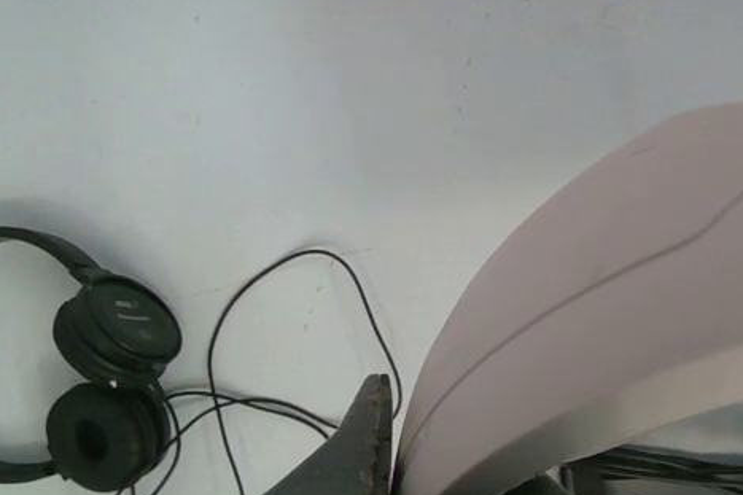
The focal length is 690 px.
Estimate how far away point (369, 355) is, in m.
0.446
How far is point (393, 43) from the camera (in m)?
0.445
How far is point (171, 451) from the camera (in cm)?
44.3
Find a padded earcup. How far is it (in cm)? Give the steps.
Position in the image: (105, 422)
Edges: (47, 431), (163, 447)
Span in the image = √((163 − 47)² + (447 − 431)²) = 117 px
True span ≈ 7.0 cm
Distance from the camera = focal length × true span ÷ span in the image = 690 × 7.0 ÷ 117 = 41.3 cm
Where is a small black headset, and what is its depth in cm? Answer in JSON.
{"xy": [115, 328], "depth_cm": 38.9}
